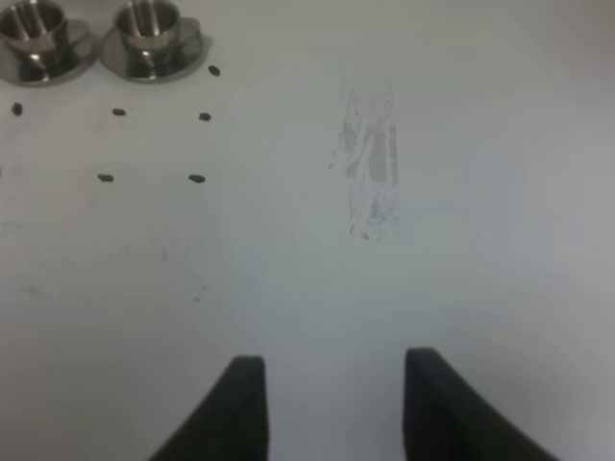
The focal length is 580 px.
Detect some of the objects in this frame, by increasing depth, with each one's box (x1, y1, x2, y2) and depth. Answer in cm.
1. metal cup: [0, 0, 69, 69], 52.7 cm
2. metal saucer: [100, 18, 205, 84], 52.8 cm
3. metal saucer: [0, 19, 96, 86], 53.0 cm
4. metal cup: [114, 0, 181, 67], 53.3 cm

